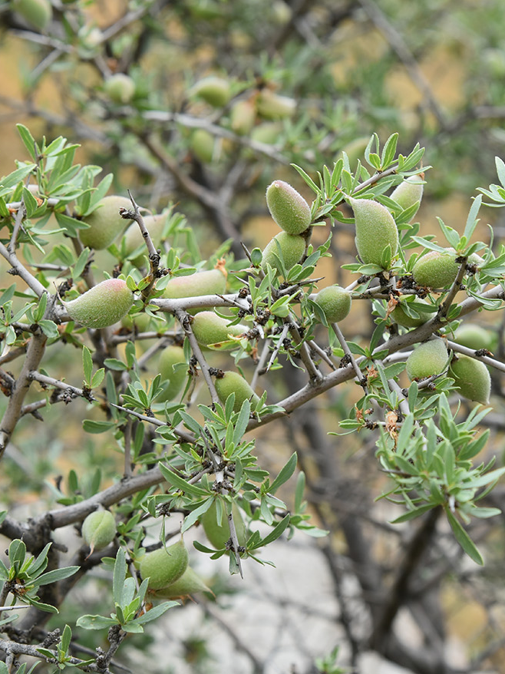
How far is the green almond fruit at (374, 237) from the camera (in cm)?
83.6
